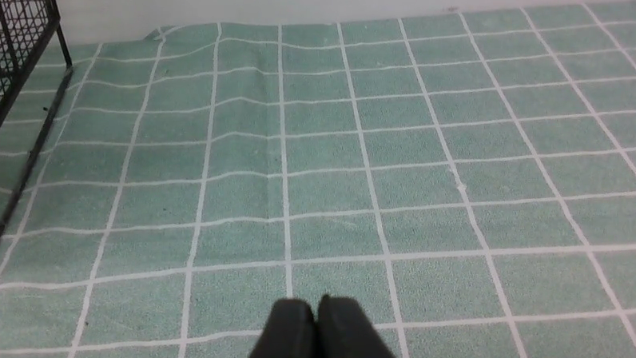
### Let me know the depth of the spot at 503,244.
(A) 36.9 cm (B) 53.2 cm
(A) 36.9 cm

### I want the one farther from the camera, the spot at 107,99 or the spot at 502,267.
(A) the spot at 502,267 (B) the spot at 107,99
(B) the spot at 107,99

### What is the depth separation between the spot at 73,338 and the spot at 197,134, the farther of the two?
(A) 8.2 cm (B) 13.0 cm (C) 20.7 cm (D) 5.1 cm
(B) 13.0 cm

